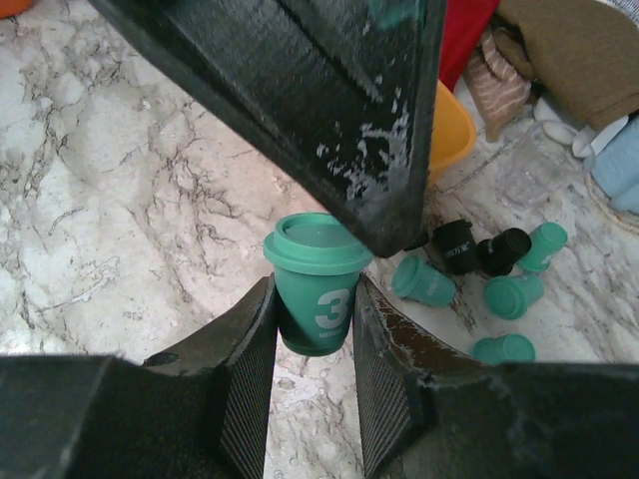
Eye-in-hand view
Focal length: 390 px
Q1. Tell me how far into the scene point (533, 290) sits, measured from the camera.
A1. 0.316 metres

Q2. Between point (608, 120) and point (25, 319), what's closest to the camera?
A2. point (25, 319)

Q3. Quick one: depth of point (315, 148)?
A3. 0.082 metres

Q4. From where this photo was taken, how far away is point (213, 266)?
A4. 0.307 metres

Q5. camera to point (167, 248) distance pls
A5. 0.307 metres

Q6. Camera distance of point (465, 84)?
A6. 0.483 metres

